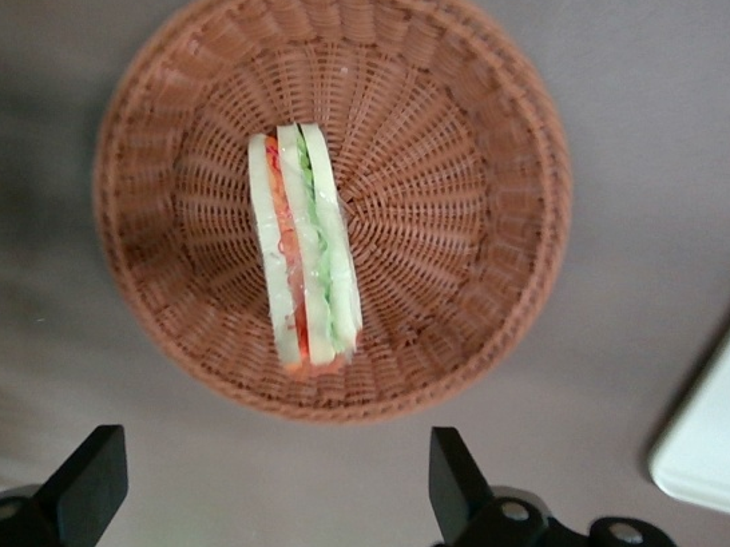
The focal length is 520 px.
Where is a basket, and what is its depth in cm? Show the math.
Pixel: (476, 114)
Edge pixels: (125, 296), (542, 87)
Apparent span = sqrt((542 - 125)^2 + (296 - 87)^2) = 466 px
Actual span ≈ 28.8 cm
Distance = focal length * actual span / apparent span = 520 * 28.8 / 466 = 32.1 cm
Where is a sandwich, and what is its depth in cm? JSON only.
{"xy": [304, 253], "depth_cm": 28.4}
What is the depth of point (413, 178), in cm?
34.8
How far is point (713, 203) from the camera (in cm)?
34.9
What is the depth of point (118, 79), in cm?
35.1
